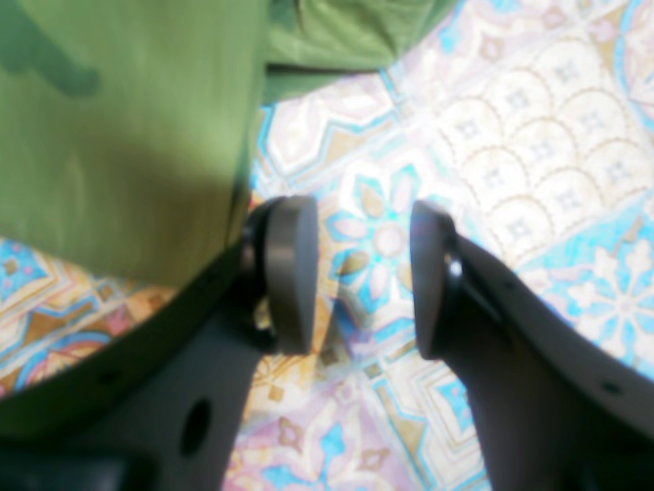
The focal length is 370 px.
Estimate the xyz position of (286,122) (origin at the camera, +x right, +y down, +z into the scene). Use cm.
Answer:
(-1.9, -6.1, 18.7)

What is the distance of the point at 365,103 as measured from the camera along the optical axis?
0.602ft

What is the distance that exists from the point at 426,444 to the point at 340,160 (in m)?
0.149

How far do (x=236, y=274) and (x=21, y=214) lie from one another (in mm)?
163

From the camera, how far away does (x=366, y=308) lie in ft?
0.608

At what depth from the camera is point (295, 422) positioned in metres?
0.189

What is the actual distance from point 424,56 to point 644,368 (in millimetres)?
190

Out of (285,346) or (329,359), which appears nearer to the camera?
(285,346)

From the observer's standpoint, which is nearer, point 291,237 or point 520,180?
point 291,237

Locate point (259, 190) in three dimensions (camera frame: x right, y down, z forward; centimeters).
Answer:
(-3.3, -2.7, 18.9)

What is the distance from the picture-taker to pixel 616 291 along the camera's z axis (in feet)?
0.571

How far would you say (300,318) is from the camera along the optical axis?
95mm

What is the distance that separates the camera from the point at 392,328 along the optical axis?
0.605 ft

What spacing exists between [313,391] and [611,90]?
0.692 ft

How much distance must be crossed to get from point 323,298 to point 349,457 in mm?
82

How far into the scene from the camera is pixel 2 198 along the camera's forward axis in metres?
0.188

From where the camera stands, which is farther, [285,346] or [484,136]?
[484,136]

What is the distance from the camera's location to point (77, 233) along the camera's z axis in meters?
0.187

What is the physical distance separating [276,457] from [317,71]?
0.194 m

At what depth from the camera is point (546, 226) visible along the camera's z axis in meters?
0.177

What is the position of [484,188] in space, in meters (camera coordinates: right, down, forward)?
(0.078, -0.028, 0.179)
